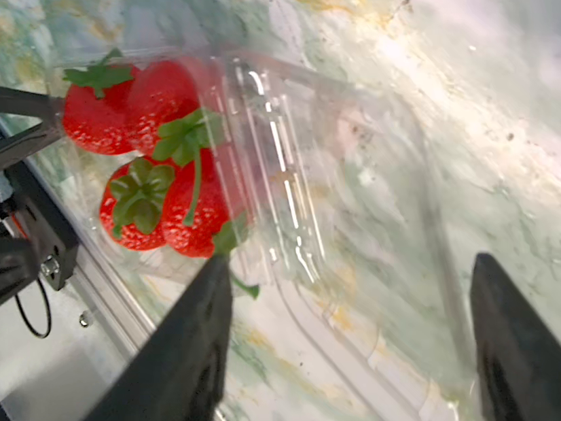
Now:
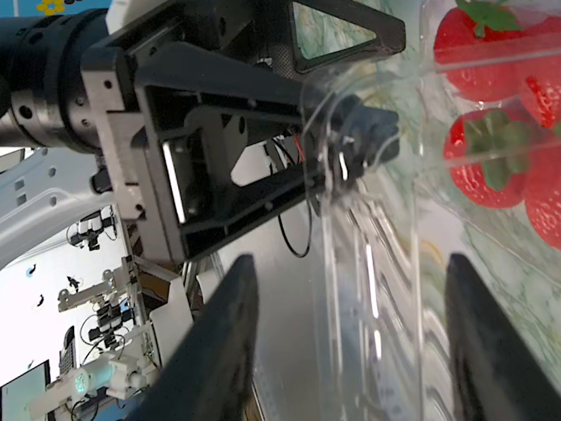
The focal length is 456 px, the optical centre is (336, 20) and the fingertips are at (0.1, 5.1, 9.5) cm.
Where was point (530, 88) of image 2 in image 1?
[134, 126]
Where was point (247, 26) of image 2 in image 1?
out of view
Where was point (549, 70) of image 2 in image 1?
[143, 107]
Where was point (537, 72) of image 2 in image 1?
[137, 111]
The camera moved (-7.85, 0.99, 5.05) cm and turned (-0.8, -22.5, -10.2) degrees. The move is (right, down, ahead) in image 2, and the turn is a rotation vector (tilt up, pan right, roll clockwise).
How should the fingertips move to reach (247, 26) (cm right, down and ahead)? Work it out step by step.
Match in image 1: out of view, so can't triangulate
Depth by eye ≈ 22.1 cm
Right of the camera = (x - centre x) · depth / focal length = (247 - 336) · 22.1 / 456 = -4.3 cm
Down from the camera = (y - centre y) · depth / focal length = (26 - 20) · 22.1 / 456 = 0.3 cm
From the fingertips = (right, down, depth) - fingertips = (-4.3, 0.3, 22.1) - (0.1, 5.1, 9.5) = (-4.4, -4.8, 12.6) cm
Between the fingers? no
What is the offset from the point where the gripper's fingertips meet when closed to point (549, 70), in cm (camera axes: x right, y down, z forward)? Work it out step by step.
Match in image 1: (143, 107)
Lens distortion: small
Without the rotation = (143, 107) rotated by (0.8, 22.5, 10.2) degrees = (321, 76)
Disparity in x = 321 - 549 = -228 px
Pixels from centre = 321 - 336 = -15 px
Depth = (focal length · move right - pixels from centre · move ahead) / disparity = (456 · (-7.85) - (-15) · 5.05) / (-228) = (-3579.6 - (-75.75)) / (-228) = -3503.85 / (-228) = 15.4 cm
Right of the camera = (x - centre x) · depth / focal length = (549 - 336) · 15.4 / 456 = 7.2 cm
Down from the camera = (y - centre y) · depth / focal length = (70 - 20) · 15.4 / 456 = 1.7 cm
From the fingertips = (right, down, depth) - fingertips = (7.2, 1.7, 15.4) - (0.1, 5.1, 9.5) = (7.1, -3.4, 5.9) cm
Between the fingers? no
